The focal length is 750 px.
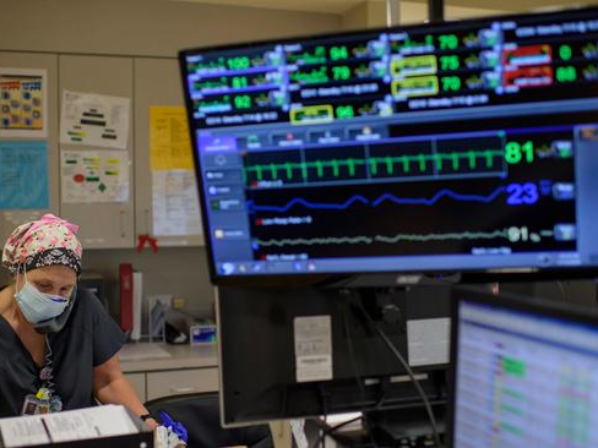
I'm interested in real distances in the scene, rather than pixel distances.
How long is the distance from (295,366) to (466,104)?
53 centimetres

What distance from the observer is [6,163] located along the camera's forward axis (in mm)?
3767

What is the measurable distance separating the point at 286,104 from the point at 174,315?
3.15 metres

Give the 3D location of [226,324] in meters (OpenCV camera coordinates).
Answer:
(-0.13, 0.18, 1.33)

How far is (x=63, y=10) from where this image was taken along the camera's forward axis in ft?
12.7

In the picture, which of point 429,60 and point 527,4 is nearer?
point 429,60

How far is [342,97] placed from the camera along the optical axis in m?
1.20

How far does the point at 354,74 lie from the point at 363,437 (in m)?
0.65

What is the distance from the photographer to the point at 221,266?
127 centimetres

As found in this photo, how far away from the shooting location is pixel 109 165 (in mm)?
3942

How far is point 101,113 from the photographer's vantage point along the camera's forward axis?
393 centimetres

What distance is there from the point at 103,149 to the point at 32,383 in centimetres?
202

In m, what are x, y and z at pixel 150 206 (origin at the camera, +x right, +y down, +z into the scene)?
(-0.81, -0.10, 4.03)

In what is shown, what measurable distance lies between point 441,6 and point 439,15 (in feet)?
0.06

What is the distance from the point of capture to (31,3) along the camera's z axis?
3.83 metres

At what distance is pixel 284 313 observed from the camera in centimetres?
133

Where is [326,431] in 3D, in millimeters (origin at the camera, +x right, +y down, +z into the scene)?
(50, 380, 1370)

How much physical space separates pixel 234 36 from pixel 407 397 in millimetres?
3179

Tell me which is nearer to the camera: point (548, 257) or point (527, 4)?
point (548, 257)

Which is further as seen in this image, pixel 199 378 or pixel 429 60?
pixel 199 378

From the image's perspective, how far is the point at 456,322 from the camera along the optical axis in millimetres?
1111
